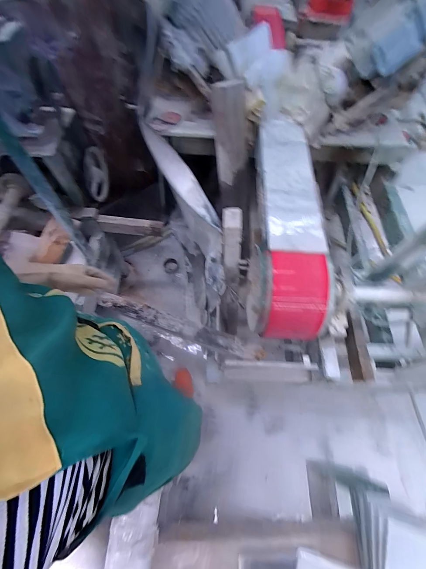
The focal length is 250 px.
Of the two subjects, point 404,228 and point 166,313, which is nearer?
point 166,313

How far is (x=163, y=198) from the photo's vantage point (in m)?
1.792

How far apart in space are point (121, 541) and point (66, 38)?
1.442 metres

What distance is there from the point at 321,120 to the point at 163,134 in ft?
1.895

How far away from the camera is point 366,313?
100.4 centimetres

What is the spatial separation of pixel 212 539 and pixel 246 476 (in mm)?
603

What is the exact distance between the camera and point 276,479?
3.175ft

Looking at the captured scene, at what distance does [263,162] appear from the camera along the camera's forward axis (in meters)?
0.772

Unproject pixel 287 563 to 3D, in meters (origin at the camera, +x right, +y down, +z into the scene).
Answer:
(0.131, 0.492, 0.436)

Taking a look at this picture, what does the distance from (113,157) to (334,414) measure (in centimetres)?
189.7

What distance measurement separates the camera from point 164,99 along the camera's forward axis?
1.002m

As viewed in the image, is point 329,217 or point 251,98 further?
point 329,217

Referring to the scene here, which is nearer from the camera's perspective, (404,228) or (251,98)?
(251,98)

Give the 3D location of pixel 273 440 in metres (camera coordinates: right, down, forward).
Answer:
(0.256, 0.666, 1.056)

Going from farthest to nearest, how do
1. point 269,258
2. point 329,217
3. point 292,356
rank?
point 329,217
point 292,356
point 269,258

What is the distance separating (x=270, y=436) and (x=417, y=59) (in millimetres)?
1399

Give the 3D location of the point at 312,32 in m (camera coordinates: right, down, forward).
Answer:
(0.588, -1.486, 1.463)

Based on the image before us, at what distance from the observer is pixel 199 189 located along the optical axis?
858 mm

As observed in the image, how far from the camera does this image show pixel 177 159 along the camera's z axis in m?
0.885

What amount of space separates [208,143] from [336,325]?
2.804 ft

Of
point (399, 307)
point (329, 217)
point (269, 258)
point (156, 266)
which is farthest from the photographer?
point (329, 217)

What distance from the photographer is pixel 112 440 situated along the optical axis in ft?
0.655

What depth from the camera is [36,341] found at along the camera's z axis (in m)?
0.214
